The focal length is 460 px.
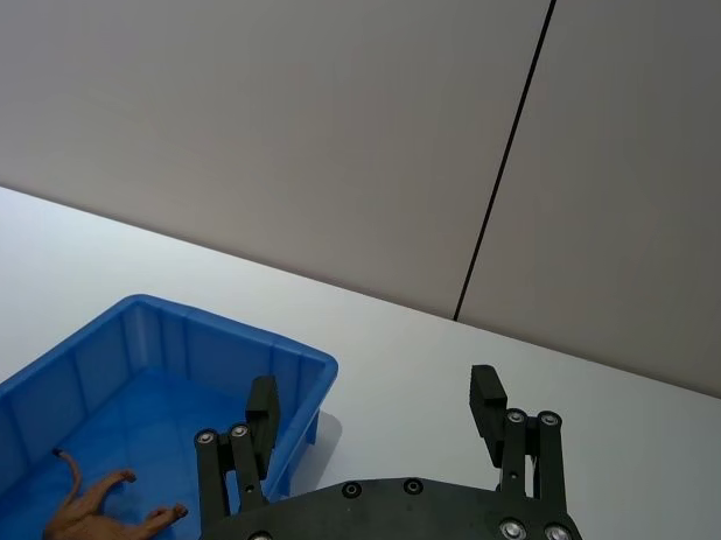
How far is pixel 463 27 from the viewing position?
40.0cm

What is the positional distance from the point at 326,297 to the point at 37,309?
0.937 ft

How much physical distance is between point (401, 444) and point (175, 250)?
1.183 ft

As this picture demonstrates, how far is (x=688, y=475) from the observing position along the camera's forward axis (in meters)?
0.38

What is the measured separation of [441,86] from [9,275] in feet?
1.56

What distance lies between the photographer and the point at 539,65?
0.40 metres

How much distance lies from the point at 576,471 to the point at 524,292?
0.618 ft

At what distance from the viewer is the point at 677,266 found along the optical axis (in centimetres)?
43.5

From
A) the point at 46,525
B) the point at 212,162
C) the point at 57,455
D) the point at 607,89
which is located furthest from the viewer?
the point at 212,162

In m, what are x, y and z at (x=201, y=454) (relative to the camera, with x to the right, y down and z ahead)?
(-0.049, 0.057, 0.142)

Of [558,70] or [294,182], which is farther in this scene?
[294,182]

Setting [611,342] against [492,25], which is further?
[611,342]

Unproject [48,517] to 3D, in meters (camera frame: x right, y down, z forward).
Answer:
(-0.190, 0.151, 0.278)

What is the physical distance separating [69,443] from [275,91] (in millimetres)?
362

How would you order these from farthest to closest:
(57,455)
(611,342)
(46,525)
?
1. (611,342)
2. (57,455)
3. (46,525)

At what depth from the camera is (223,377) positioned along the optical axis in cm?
37.0

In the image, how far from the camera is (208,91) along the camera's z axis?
0.49 metres

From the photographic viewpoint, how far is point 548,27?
15.00 inches

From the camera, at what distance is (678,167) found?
0.40 metres

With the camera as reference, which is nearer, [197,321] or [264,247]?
[197,321]

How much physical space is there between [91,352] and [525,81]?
16.34 inches

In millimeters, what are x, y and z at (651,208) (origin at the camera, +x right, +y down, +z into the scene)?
(268, -57, 419)

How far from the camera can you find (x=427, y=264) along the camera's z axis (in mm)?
515
